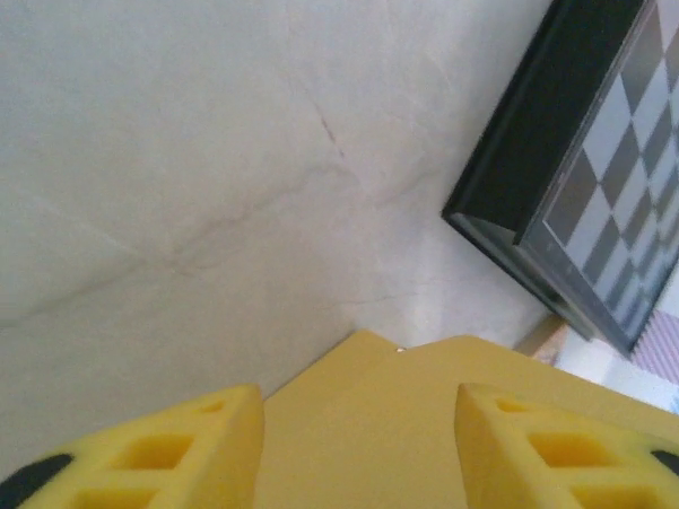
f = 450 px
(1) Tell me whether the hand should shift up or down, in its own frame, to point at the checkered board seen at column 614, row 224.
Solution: It's down in the gripper's frame.
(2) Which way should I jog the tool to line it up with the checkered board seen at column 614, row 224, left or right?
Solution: The checkered board seen at column 614, row 224? right.
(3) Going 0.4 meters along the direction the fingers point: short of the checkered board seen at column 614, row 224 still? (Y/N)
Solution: N
